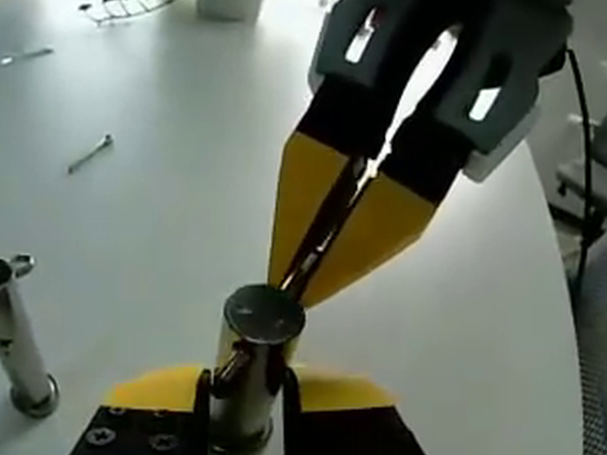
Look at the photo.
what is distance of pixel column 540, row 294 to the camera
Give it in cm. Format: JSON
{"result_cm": 24.3}
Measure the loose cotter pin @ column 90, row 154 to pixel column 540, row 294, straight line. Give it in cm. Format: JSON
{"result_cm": 30.8}
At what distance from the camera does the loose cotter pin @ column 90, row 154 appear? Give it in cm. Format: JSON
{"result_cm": 24.9}
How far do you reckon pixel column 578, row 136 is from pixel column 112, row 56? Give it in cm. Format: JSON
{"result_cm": 236.0}
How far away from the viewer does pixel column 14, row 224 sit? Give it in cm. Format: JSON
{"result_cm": 18.2}
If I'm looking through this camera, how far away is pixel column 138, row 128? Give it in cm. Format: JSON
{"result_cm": 29.4}
